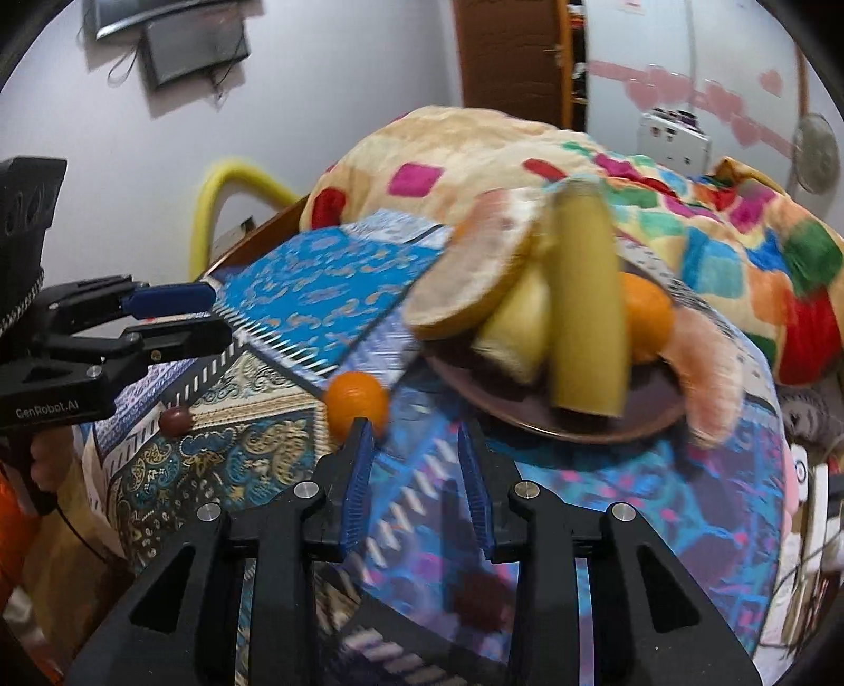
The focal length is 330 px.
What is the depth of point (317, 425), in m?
0.176
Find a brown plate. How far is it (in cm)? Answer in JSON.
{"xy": [654, 406], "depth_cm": 13.6}
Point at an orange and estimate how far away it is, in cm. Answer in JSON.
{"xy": [356, 394], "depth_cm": 14.7}
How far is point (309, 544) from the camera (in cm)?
6.2
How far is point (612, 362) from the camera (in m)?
0.122
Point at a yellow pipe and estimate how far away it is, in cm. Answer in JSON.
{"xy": [259, 182], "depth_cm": 109.3}
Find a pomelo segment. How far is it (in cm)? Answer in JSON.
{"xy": [481, 265], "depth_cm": 15.8}
